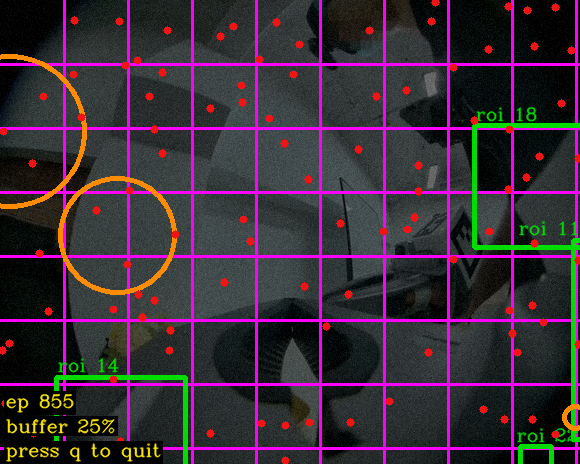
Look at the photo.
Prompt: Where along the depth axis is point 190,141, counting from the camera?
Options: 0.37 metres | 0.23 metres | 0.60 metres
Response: 0.37 metres

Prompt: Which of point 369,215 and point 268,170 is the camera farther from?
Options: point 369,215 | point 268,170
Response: point 369,215

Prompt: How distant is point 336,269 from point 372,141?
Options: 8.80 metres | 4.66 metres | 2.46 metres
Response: 2.46 metres

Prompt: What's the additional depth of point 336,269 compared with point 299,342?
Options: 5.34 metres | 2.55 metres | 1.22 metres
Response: 1.22 metres

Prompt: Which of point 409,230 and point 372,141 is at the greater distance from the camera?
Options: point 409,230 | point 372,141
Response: point 409,230

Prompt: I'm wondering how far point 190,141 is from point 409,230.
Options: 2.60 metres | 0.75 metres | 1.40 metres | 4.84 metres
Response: 4.84 metres

